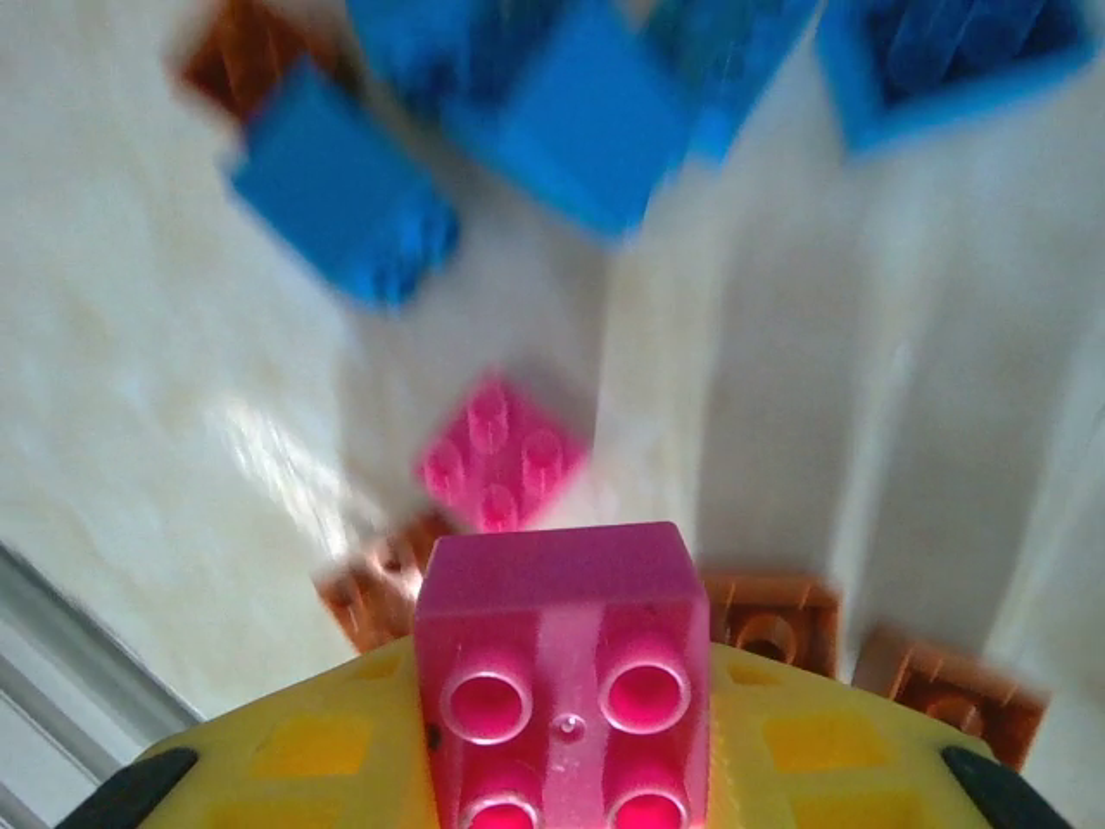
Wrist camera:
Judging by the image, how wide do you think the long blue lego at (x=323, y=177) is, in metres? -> Close to 0.031 metres.
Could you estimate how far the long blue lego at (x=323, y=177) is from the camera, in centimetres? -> Roughly 14.6 centimetres.
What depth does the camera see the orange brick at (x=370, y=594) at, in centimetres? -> Roughly 16.1 centimetres.
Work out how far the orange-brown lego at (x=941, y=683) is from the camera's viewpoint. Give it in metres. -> About 0.150 metres from the camera.
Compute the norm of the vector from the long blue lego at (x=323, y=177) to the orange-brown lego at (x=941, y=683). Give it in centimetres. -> Looks like 17.6 centimetres.
